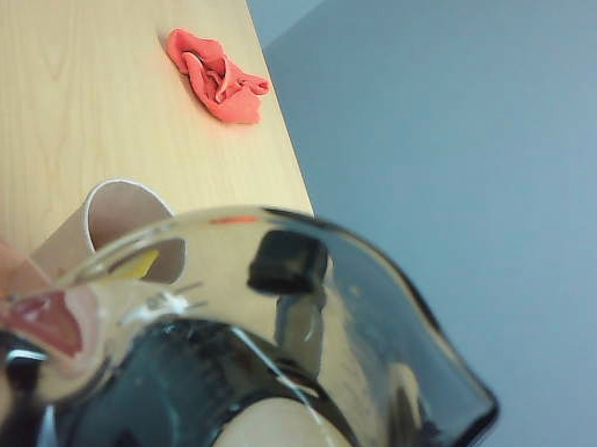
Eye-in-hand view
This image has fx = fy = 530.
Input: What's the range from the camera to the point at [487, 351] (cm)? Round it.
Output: Approx. 136 centimetres.
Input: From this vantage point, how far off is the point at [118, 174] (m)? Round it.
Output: Approx. 0.46 metres.
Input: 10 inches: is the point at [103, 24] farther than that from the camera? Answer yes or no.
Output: Yes.
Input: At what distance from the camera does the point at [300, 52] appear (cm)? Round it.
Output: Approx. 224 centimetres.
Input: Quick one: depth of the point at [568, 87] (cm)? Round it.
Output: Approx. 142 centimetres.
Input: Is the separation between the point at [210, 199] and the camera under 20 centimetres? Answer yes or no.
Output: No.
